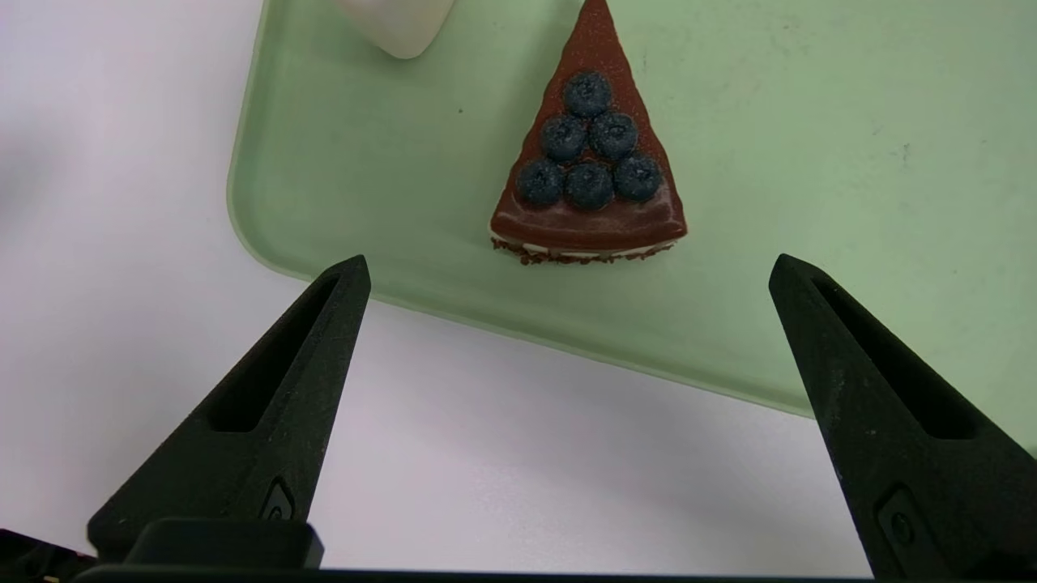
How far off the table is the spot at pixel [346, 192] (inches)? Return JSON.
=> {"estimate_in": 0.0}
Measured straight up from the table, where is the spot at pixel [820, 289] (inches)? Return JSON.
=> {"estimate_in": 4.8}
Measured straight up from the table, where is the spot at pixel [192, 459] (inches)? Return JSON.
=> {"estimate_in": 6.6}
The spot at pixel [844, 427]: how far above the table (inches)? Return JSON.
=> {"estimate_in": 5.5}
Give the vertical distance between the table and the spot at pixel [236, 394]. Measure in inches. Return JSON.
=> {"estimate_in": 6.2}
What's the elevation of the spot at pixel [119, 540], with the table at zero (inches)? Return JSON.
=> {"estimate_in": 7.1}
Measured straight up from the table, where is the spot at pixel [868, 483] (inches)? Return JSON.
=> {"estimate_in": 5.8}
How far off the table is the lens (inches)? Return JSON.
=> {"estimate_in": 9.0}
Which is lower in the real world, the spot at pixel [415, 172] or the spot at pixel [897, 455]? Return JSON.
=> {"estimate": "spot at pixel [415, 172]"}
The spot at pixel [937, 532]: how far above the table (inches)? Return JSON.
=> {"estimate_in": 6.4}
